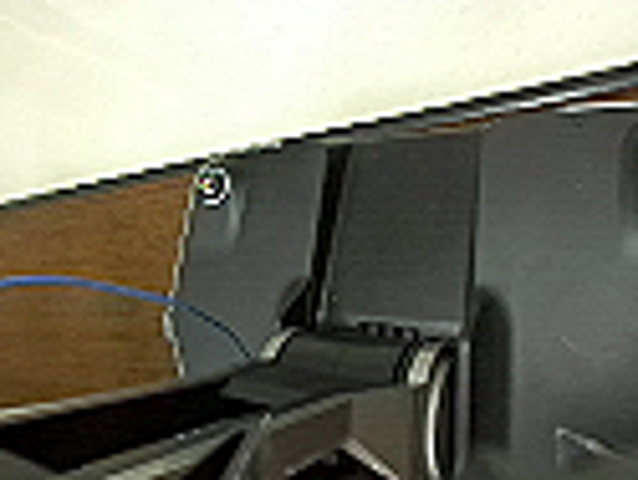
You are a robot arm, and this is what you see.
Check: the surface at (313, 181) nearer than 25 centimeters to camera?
nope

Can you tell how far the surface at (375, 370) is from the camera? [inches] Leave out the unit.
15.1

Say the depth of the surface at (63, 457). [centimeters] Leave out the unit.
23.0

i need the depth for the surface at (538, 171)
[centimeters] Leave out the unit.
43.4

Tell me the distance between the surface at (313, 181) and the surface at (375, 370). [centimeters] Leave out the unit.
27.3

